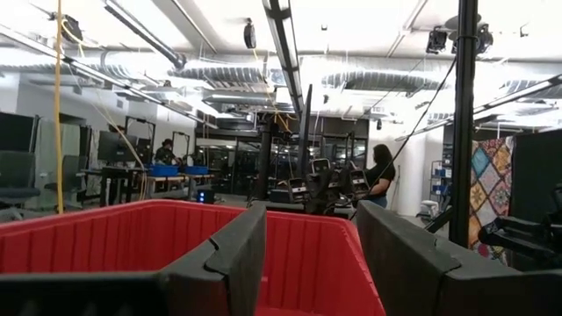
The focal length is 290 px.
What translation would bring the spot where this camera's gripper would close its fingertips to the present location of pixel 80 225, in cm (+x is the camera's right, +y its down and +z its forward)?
(-30.1, 7.3, 29.3)

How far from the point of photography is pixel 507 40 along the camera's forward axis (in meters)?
3.573

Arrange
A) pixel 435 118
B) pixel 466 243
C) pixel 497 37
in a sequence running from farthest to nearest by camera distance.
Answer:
pixel 435 118
pixel 497 37
pixel 466 243

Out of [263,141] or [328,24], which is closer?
[263,141]

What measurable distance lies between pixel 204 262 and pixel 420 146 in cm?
629.6

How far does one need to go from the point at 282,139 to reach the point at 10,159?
4.782m

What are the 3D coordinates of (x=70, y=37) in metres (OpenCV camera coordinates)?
(-3.121, -1.816, 4.126)

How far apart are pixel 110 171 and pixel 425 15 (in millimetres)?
4510

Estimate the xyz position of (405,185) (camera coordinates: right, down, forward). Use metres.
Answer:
(2.471, 0.502, 5.741)

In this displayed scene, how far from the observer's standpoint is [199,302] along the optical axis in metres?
0.045

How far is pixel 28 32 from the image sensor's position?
4.009 meters

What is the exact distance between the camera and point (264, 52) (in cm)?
433.6

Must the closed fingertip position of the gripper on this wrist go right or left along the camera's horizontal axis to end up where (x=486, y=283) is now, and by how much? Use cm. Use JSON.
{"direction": "right", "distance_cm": 2.3}

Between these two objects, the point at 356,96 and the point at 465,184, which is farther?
the point at 356,96

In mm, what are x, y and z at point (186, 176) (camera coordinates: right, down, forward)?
(-1917, 317, 5635)

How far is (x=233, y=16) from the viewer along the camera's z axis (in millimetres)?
3610

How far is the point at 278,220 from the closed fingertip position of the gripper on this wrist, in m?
0.505

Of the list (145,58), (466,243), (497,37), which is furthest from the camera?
(145,58)

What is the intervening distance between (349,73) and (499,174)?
2328mm

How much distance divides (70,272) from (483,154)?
4256mm

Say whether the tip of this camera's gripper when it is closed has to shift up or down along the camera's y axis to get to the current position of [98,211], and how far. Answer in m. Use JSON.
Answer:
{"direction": "down", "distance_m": 0.062}

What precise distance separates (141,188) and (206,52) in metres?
2.338

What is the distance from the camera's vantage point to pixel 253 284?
83mm

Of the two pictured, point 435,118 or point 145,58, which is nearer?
point 145,58

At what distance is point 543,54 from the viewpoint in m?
3.761

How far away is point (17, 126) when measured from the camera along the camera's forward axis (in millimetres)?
4385

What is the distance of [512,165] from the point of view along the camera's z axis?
311.7 cm
